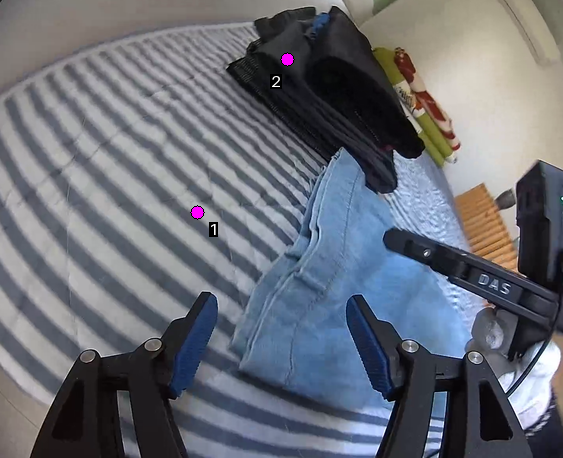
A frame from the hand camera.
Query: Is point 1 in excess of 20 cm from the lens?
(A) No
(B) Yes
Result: (A) No
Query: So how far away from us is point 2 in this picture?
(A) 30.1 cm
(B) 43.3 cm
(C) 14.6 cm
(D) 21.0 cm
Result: (D) 21.0 cm
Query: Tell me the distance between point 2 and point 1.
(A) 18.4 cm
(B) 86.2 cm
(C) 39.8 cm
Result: (A) 18.4 cm
